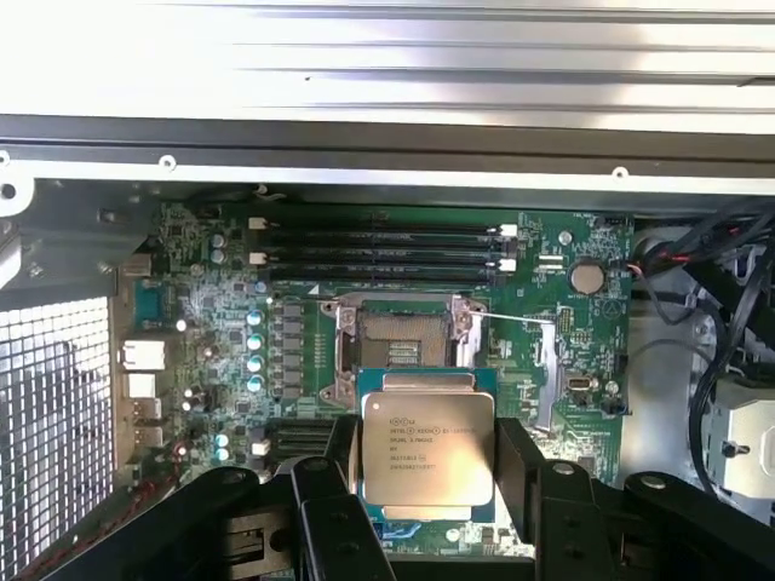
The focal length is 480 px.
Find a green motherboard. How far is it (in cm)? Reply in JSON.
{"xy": [254, 285], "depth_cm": 29.5}
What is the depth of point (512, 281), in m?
0.297
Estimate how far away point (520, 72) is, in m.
0.309
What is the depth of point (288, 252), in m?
0.292
